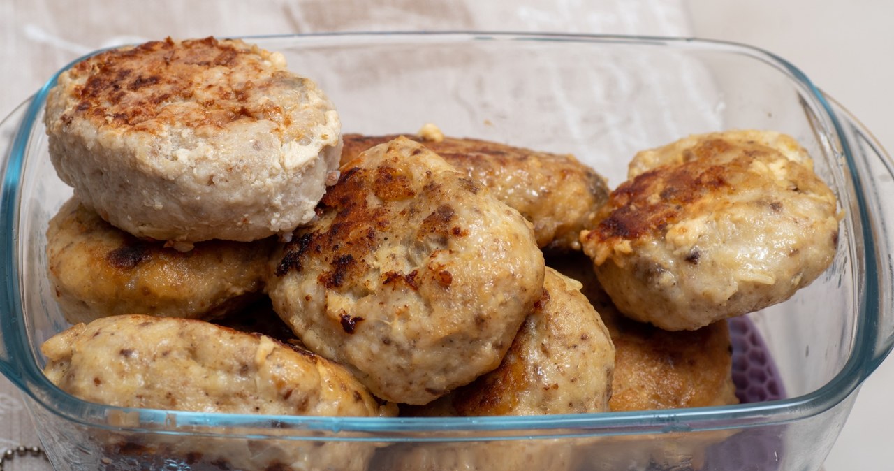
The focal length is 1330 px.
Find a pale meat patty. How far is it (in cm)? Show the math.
Location: (192, 140)
Edges: (45, 121), (337, 156)
Apparent size = √((337 − 45)² + (156 − 121)²) = 294 px
True size ≈ 7.2 cm
Distance from the camera = focal length × true size / apparent size = 1330 × 7.2 / 294 = 32.6 cm
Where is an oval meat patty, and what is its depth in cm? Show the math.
Location: (200, 371)
Edges: (41, 349), (392, 406)
Apparent size = √((392 − 41)² + (406 − 349)²) = 356 px
True size ≈ 8.0 cm
Distance from the camera = focal length × true size / apparent size = 1330 × 8.0 / 356 = 29.9 cm
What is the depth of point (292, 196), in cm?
32.3
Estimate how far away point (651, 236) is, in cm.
34.4
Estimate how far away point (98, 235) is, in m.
0.345
